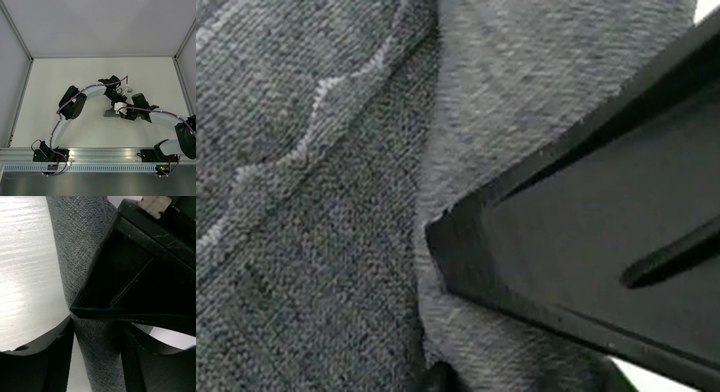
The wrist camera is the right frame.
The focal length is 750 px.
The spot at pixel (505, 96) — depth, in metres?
0.134 m or so.
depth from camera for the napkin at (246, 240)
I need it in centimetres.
12.4 cm from the camera.
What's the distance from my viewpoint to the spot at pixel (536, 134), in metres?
About 0.131 m.
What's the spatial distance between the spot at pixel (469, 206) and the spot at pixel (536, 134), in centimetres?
The distance is about 1.8 cm.
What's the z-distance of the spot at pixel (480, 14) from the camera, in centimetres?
About 13.7 cm.
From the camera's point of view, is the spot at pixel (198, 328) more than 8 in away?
no
